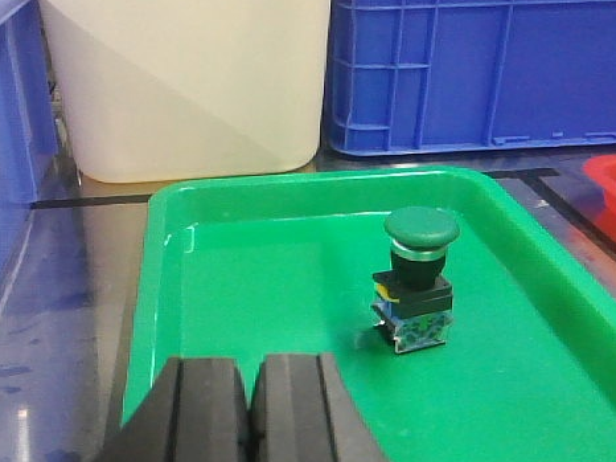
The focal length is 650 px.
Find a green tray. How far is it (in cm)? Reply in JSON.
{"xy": [534, 429], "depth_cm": 31.2}
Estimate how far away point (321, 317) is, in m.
0.397
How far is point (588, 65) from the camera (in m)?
0.578
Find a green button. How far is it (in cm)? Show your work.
Pixel: (417, 227)
Opposite edges: (385, 228), (458, 228)
Span in the image = 458 - 385 = 73 px
Actual span ≈ 3.6 cm
Distance from the camera = focal length · actual span / span in the image = 650 · 3.6 / 73 = 32.1 cm
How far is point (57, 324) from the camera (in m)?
0.400
